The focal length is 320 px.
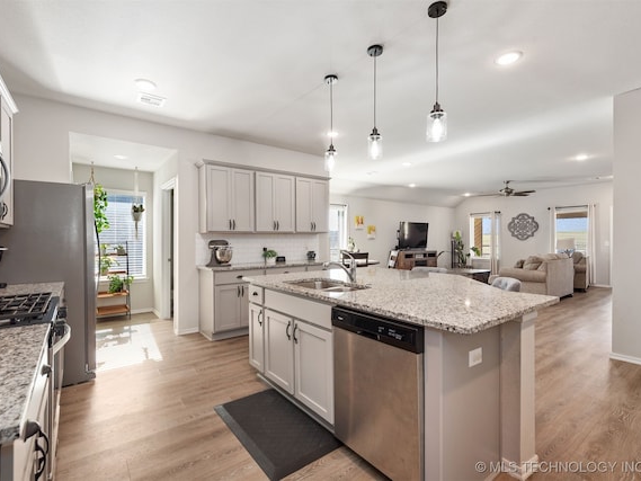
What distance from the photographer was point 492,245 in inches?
422

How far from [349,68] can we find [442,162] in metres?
4.09

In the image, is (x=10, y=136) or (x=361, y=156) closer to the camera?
(x=10, y=136)

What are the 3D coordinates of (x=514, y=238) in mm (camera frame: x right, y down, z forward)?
(6067, -72, 10121)

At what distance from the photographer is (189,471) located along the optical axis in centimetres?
180

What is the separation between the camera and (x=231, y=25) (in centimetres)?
225

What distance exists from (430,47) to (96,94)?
319 cm

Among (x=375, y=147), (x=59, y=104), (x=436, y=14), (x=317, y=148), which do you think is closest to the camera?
(x=436, y=14)

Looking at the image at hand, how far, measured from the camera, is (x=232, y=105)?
3560mm

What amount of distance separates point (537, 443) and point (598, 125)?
13.9 feet

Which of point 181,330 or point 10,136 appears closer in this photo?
point 10,136

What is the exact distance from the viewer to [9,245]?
8.65 ft

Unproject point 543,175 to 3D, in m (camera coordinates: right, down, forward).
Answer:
(5.16, -1.51, 7.47)

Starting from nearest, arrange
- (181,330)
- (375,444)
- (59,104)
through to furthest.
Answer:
(375,444), (59,104), (181,330)

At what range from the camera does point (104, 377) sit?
2994mm

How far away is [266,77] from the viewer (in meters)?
2.96

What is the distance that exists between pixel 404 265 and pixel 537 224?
407 cm

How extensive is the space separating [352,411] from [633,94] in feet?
13.4

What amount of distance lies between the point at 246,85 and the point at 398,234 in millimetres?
7751

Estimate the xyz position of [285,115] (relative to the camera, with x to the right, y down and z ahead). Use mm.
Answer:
(-413, -1483, 3836)

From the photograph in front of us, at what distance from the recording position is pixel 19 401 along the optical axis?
75cm

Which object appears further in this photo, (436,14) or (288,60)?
(288,60)

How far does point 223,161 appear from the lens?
176 inches
